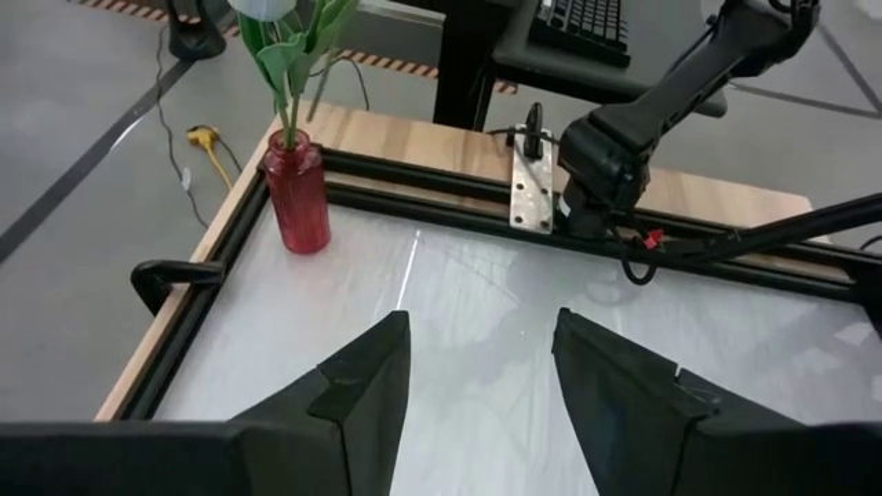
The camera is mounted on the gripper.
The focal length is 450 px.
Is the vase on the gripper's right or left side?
Left
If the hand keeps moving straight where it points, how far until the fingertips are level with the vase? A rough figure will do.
Approximately 12 inches
